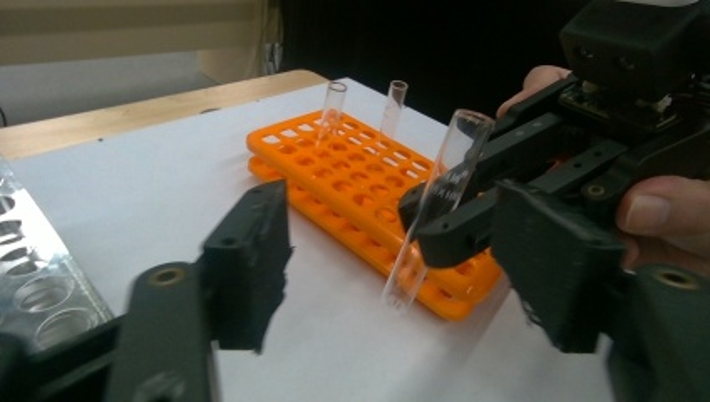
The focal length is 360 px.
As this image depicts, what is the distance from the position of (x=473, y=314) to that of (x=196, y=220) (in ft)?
0.779

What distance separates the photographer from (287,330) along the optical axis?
242mm

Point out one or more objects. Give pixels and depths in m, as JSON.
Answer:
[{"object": "orange rack", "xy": [352, 168], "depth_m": 0.322}]

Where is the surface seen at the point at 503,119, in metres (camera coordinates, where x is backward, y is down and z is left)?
(-0.180, -0.040, -0.074)

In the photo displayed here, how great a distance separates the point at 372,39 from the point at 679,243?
1282mm

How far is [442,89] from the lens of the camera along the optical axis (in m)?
1.175

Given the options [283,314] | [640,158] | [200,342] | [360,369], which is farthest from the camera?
[283,314]

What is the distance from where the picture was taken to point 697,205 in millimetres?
134

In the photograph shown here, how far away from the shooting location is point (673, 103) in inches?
5.59

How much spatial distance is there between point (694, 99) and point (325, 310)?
227 mm

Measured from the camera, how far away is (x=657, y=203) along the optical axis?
132 mm

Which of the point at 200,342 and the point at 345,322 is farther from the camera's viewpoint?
the point at 345,322

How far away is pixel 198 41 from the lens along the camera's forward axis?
158.7cm

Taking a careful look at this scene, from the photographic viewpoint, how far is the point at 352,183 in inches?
11.94

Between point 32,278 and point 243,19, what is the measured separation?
1.793 metres

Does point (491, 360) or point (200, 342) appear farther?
point (491, 360)

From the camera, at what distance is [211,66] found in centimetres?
207.8

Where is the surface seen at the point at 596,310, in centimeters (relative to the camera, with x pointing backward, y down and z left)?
(-7.4, 2.3, -5.0)
